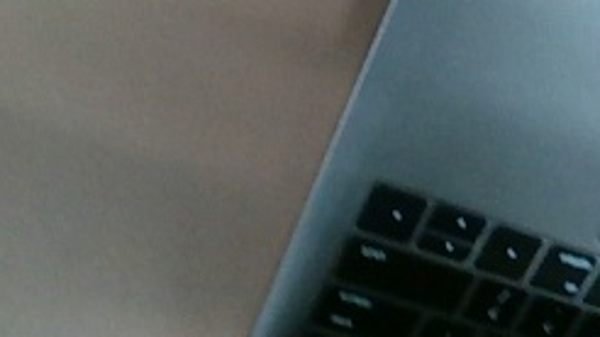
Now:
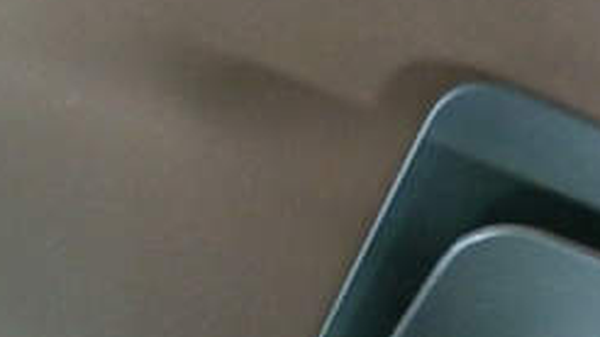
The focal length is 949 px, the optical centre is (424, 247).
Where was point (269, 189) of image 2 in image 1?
out of view
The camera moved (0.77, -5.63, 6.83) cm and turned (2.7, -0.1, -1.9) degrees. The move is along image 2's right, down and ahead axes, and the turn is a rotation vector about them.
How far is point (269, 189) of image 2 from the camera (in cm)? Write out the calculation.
Match in image 1: out of view, so can't triangulate
Depth ≈ 17.3 cm
